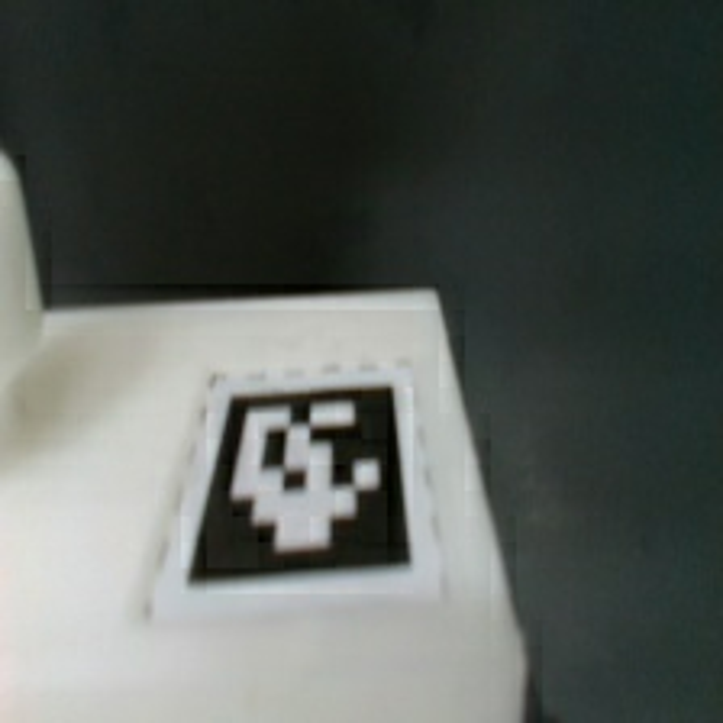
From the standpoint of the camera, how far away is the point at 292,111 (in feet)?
0.393

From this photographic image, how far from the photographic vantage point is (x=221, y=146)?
0.397ft

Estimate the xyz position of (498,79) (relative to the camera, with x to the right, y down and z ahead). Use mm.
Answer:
(31, -36, 120)

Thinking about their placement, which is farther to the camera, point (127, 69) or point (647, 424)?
point (647, 424)

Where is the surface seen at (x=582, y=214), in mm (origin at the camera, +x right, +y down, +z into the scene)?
(54, -20, 128)

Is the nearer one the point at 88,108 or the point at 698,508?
the point at 88,108

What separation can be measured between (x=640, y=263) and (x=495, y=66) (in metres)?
0.048

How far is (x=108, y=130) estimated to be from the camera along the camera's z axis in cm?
12.0

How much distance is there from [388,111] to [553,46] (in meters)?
0.039

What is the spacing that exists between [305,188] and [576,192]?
0.067m

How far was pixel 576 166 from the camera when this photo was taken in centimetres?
12.5

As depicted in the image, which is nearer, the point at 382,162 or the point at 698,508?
the point at 382,162

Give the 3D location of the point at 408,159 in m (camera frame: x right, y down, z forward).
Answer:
(0.010, -0.027, 0.123)

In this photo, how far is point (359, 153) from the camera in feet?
0.402

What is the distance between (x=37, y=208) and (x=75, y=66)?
0.023m

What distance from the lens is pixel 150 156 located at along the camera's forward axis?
121mm

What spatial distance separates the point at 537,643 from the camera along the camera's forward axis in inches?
6.18

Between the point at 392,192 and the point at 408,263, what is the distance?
0.036 feet

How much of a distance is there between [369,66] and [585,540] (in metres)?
0.098

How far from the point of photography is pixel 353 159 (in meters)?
0.123

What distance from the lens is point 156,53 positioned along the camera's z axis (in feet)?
0.381
